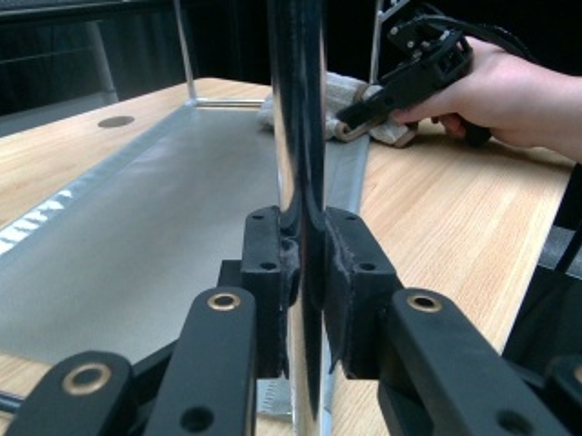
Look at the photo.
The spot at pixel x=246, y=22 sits 142.3 cm from the camera.
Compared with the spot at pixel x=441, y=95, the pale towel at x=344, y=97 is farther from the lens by 5.9 cm.
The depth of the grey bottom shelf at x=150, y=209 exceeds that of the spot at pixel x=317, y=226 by 24.0 cm.
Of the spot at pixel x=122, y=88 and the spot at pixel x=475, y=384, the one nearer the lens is the spot at pixel x=475, y=384.
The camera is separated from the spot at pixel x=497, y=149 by 42.0 cm.
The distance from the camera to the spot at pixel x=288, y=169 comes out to 8.5 cm.
